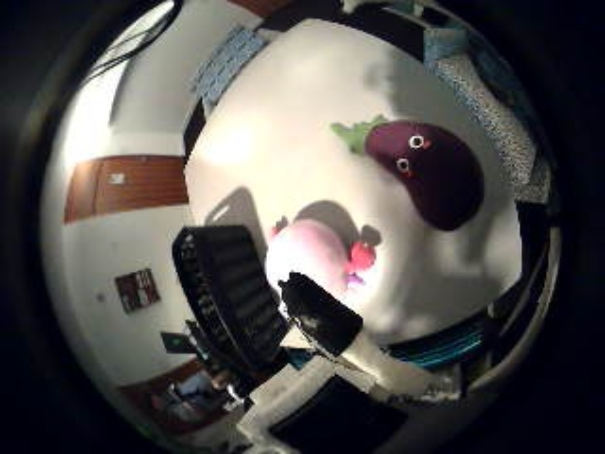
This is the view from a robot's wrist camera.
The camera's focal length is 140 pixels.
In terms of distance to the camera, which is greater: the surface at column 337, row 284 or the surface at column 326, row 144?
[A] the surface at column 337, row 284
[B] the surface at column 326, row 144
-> B
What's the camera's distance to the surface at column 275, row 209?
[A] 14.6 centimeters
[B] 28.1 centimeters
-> B
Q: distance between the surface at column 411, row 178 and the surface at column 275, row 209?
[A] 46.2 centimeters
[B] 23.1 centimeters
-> B
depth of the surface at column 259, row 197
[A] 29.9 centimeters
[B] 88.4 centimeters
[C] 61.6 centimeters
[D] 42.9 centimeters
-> A
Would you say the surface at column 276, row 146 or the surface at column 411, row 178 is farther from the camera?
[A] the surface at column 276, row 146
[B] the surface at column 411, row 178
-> A
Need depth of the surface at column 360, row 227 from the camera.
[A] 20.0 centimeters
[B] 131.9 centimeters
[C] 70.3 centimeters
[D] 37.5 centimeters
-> A
